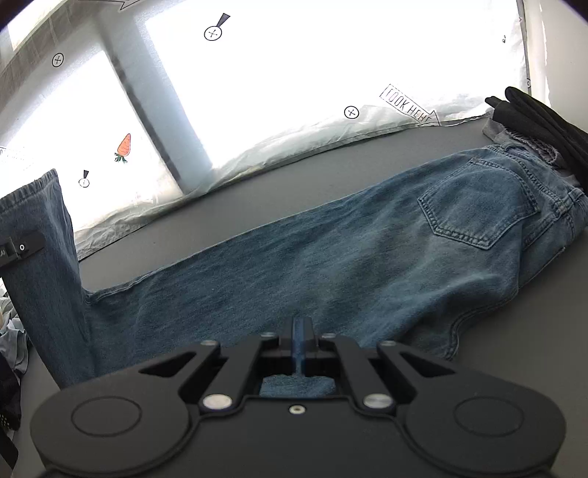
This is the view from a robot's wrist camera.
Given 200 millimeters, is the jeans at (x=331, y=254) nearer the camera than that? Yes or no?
No

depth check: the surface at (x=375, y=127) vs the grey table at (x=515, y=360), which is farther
The surface at (x=375, y=127)

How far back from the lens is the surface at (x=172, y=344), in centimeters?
Approx. 27.7 centimeters

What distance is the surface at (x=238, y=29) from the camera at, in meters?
Approx. 0.309 meters

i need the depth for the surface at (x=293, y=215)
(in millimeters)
Approx. 357 millimeters

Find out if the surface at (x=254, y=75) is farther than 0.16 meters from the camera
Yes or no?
Yes

